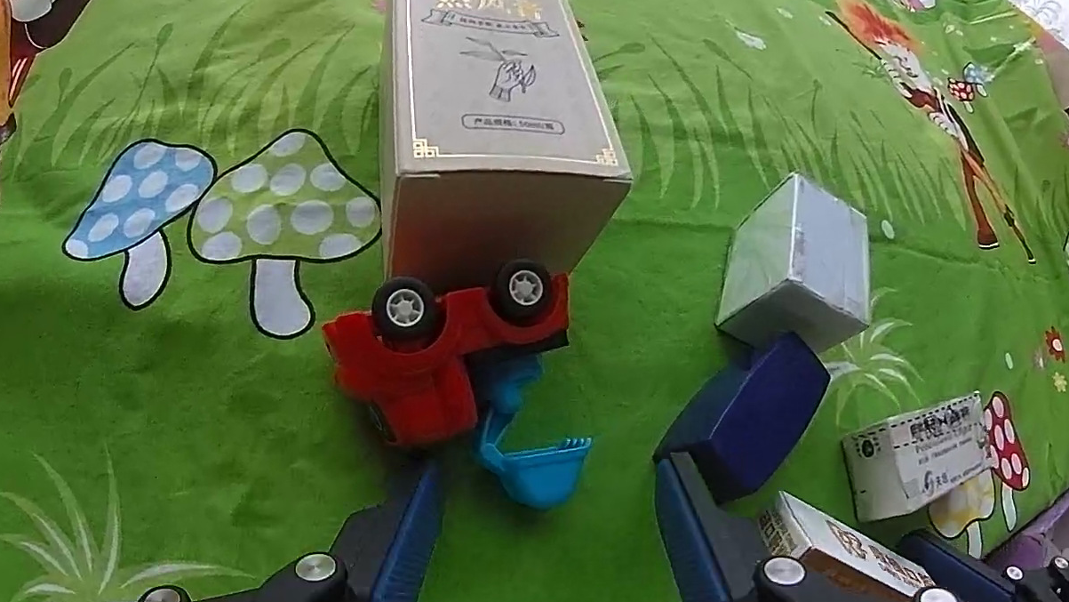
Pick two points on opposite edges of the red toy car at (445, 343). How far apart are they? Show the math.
Physical size ≈ 4.8 cm
Opposite edges: (362, 400), (548, 274)
Size in the image = √((548 − 362)² + (400 − 274)²) = 225 px
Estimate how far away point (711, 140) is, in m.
0.210
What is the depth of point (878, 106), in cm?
28.4
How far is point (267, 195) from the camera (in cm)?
14.3
